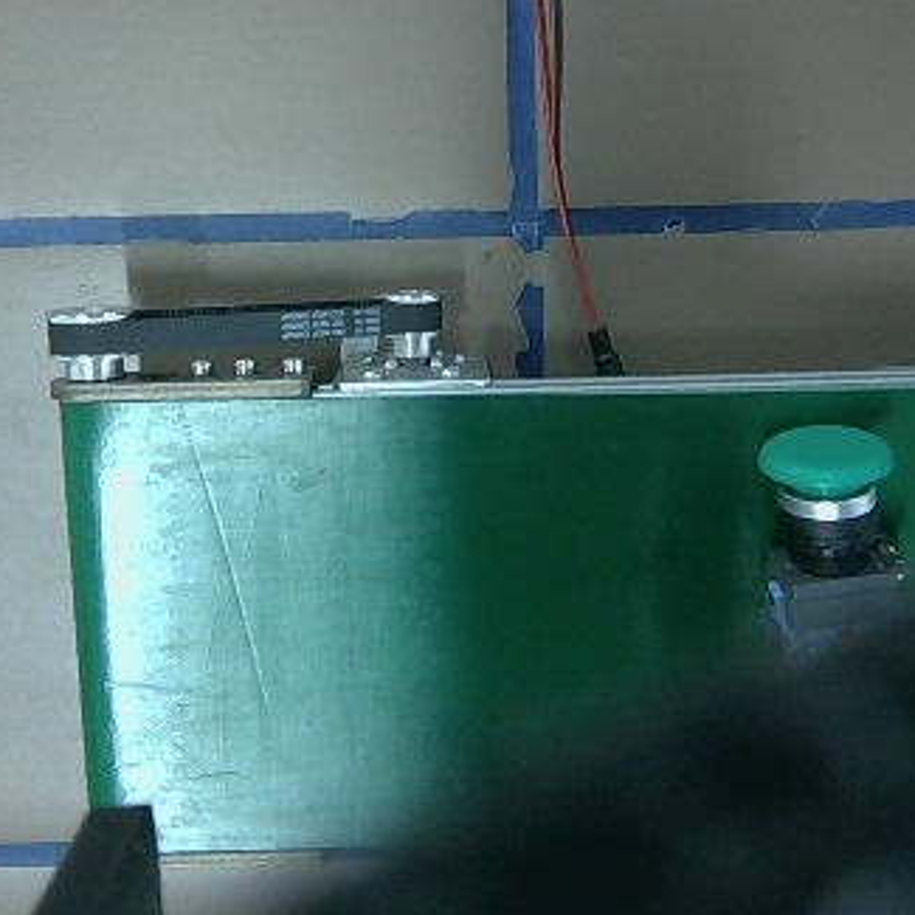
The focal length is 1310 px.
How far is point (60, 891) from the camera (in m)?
0.126
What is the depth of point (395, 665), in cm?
41.8
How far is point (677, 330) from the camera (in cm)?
47.5
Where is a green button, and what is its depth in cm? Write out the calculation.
Pixel: (815, 460)
Endpoints: (758, 461), (893, 461)
Apparent span = 893 - 758 = 135 px
Actual span ≈ 4.0 cm
Distance = focal length × actual span / apparent span = 1310 × 4.0 / 135 = 38.8 cm
